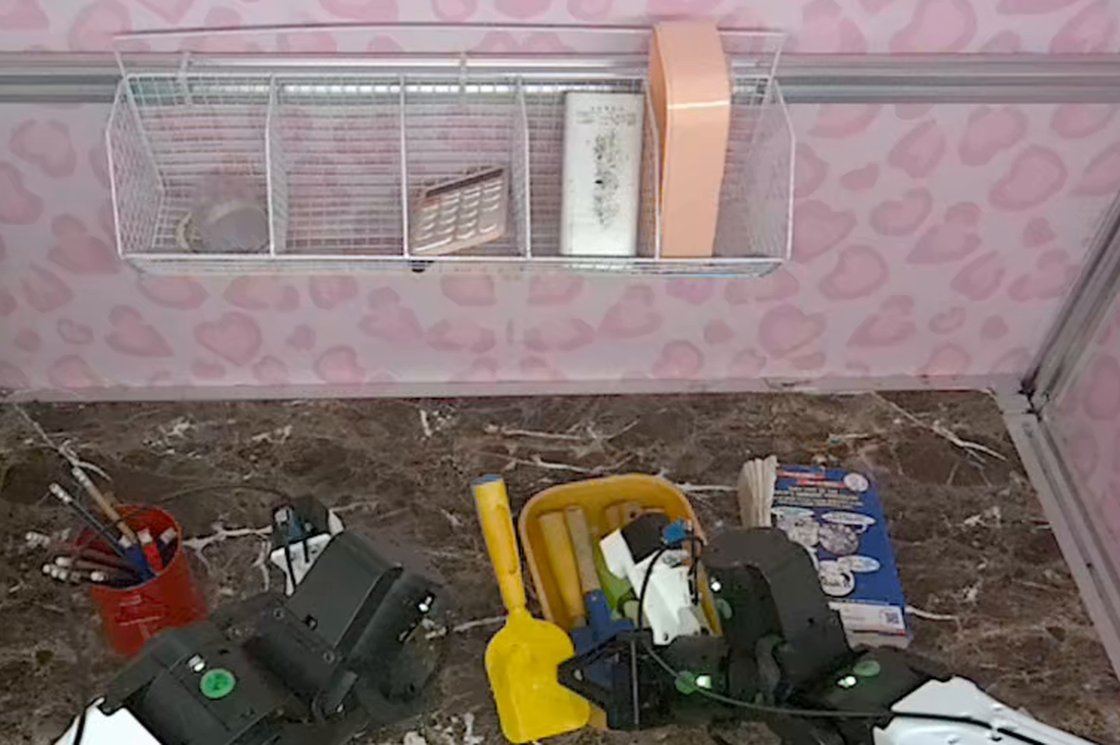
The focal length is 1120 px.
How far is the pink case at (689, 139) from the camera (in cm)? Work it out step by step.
Endpoints: (689, 17), (689, 261)
Real span ~ 18.7 cm
Span in the image = 261 - 17 = 244 px
Depth = focal length * real span / span in the image = 1120 * 18.7 / 244 = 85.8 cm
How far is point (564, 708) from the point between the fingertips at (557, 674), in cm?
2.7
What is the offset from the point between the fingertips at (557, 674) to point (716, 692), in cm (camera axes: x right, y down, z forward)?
9.5, -0.7, -10.9
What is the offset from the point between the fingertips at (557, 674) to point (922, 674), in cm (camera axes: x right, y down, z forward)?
18.9, -3.5, -20.8
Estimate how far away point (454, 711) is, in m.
0.985
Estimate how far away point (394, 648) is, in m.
0.573
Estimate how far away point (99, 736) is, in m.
0.488
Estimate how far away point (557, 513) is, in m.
1.048
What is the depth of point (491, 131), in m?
1.038
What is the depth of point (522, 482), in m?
1.155
